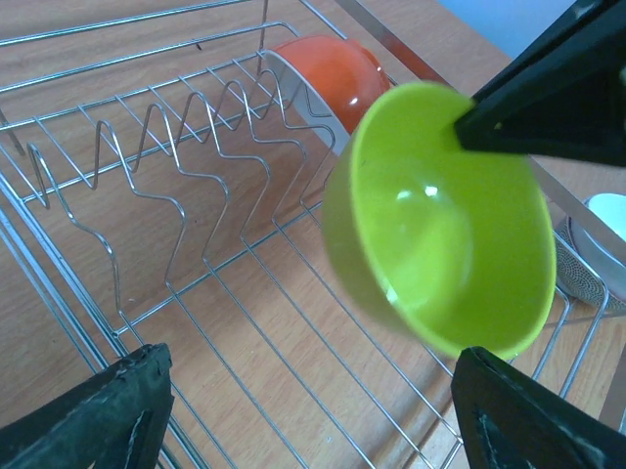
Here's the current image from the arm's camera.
Would shoving the rack at 213,131 leftward bring it closer to the middle of the picture?
Answer:
No
Should a centred tool travel away from or towards the left side of the frame to grab the white bowl at 607,205?
Answer:
Away from
